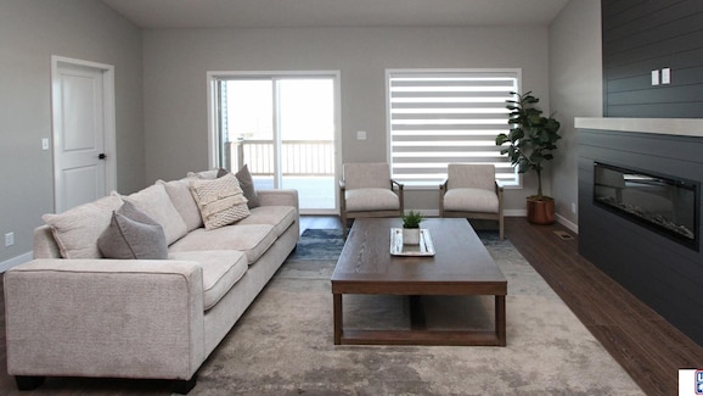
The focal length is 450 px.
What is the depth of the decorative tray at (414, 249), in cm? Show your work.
Opposite edges: (390, 242), (432, 242)
Actual size ≈ 30.5 cm
Apparent size = 432 - 390 = 42 px
Distance = focal length · actual size / apparent size = 450 · 30.5 / 42 = 326.8 cm
